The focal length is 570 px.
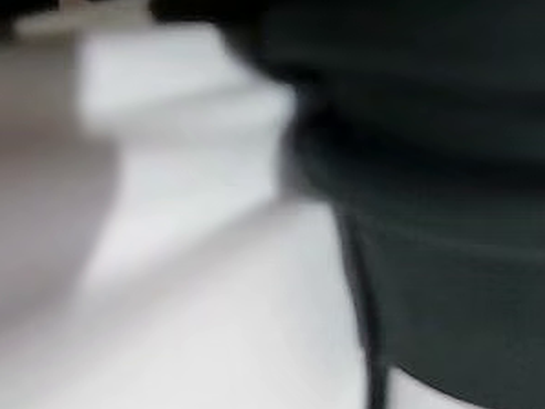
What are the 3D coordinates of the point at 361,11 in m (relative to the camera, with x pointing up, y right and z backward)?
(0.025, 0.011, -0.086)

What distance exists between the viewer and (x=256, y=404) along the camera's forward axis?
108 millimetres

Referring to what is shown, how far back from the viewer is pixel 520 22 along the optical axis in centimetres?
7.9

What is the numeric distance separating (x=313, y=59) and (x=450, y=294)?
43 mm

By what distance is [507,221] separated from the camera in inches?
3.40

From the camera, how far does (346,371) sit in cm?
12.2

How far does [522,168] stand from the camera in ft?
0.280

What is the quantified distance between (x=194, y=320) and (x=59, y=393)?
2.7 centimetres

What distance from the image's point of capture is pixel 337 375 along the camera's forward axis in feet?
0.397

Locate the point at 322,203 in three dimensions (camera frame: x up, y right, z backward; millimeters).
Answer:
(0, 9, -117)

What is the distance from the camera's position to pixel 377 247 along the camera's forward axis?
0.331ft

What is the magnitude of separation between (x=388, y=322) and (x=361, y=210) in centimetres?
2.3

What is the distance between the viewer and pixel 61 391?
8.3 cm

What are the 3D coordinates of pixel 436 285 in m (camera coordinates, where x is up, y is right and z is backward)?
(-0.013, 0.026, -0.097)

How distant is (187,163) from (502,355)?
6.1 centimetres

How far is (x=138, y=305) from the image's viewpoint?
3.66 inches

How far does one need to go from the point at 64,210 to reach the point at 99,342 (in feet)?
0.072
